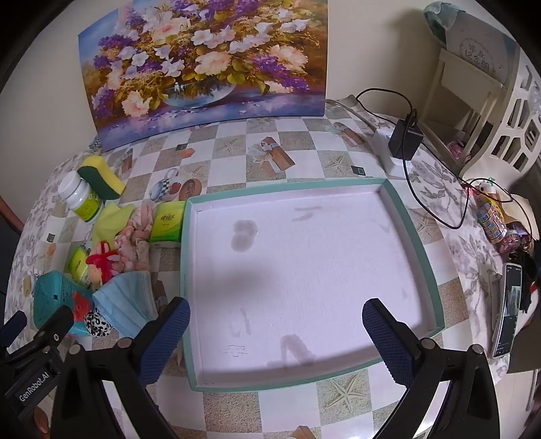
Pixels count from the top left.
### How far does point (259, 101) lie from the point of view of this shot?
Relative to the camera, point (259, 101) sits at a depth of 382 millimetres.

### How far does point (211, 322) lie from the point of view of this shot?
Relative to the camera, point (211, 322) sits at a depth of 211 millimetres.

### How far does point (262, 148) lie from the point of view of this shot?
Relative to the camera, point (262, 148) sits at a depth of 347 millimetres.

